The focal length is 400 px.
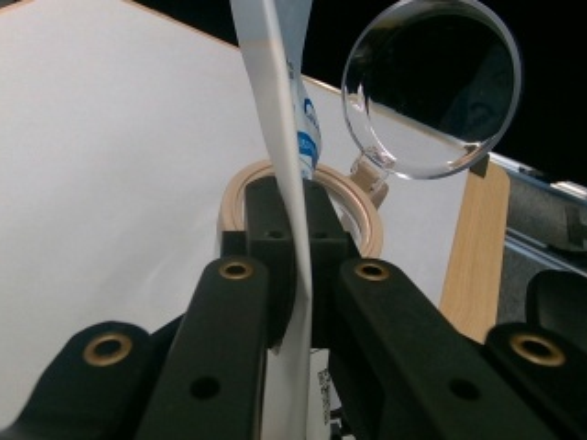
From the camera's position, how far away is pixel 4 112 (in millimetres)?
309

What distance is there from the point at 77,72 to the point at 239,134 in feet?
0.56

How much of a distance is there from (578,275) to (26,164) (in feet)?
1.62

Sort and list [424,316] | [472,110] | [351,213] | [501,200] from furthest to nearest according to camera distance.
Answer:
[501,200]
[351,213]
[472,110]
[424,316]

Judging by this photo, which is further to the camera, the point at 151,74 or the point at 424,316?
the point at 151,74

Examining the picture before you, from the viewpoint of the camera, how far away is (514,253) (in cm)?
130.8

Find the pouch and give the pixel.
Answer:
(281,138)

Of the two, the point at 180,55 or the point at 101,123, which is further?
the point at 180,55

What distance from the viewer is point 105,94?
35.2 cm

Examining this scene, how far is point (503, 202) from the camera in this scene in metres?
0.42

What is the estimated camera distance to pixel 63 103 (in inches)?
13.07

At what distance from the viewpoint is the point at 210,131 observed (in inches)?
13.98

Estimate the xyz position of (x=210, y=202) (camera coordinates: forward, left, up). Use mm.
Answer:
(303, 65, 13)

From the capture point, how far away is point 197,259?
10.64 inches

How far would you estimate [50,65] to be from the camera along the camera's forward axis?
1.183 feet

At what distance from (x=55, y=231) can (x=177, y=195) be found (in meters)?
0.09

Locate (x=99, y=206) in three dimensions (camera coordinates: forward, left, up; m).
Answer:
(0.276, 0.140, 0.010)

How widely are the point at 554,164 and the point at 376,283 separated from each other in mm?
1512

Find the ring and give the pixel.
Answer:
(362, 208)
